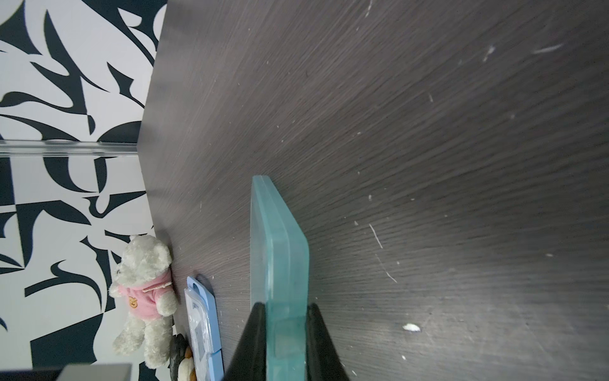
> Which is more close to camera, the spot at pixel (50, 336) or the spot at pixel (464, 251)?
The spot at pixel (464, 251)
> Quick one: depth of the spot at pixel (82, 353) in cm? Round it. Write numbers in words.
Fifty-eight centimetres
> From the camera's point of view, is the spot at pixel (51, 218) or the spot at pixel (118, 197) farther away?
The spot at pixel (118, 197)
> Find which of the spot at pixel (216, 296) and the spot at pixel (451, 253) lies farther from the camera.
The spot at pixel (216, 296)
